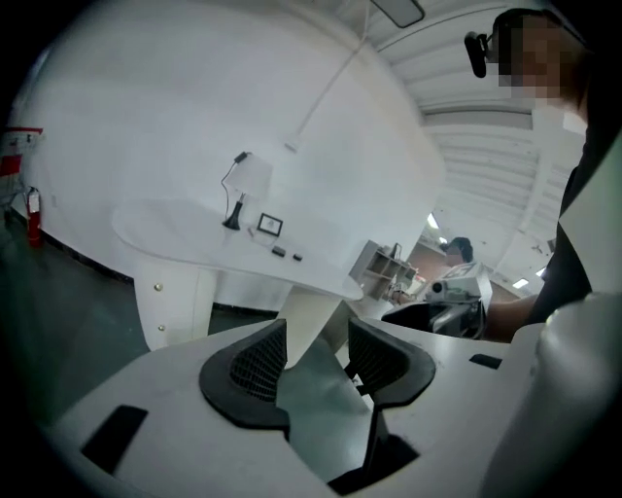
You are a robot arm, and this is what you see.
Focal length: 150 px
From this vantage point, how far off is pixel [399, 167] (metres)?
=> 1.142 m.
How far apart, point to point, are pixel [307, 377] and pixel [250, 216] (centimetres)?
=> 116.8 cm.
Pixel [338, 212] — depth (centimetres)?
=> 109.8 cm.
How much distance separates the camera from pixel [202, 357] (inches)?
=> 2.1 in.
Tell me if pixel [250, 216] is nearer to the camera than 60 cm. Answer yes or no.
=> No.
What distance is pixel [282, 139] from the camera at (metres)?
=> 0.753 m.
